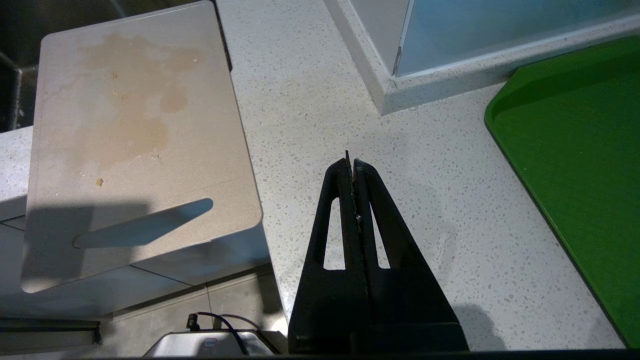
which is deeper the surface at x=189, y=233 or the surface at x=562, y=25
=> The surface at x=562, y=25.
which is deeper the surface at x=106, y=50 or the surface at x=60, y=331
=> The surface at x=60, y=331.
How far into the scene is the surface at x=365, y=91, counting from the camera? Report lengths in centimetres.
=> 41.4 centimeters.
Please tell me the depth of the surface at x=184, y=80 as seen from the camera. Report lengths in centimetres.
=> 42.4 centimeters.
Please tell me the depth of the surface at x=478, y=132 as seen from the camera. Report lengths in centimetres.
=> 38.4 centimeters.
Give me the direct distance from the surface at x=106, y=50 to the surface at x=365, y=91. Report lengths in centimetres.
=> 36.8 centimeters.
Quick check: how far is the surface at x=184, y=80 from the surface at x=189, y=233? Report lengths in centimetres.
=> 21.1 centimeters.
